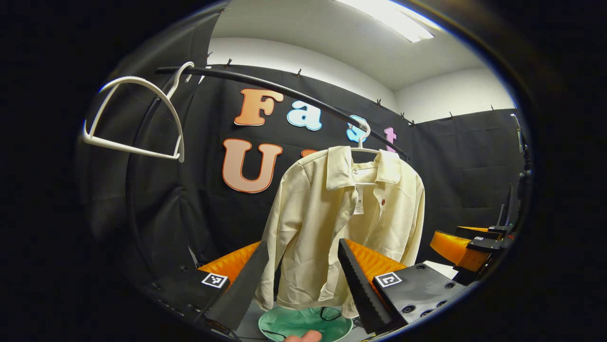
- Along the viewing direction, how far away is pixel (203, 246) in centimetres? Format: JSON
- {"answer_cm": 67.2}
- which is deeper the cream button-front jacket at (341, 227) or pixel (404, 124)
Format: JSON
- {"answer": "pixel (404, 124)"}
- Check if pixel (242, 227) is closer to camera than pixel (329, 193). Format: JSON
- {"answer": false}
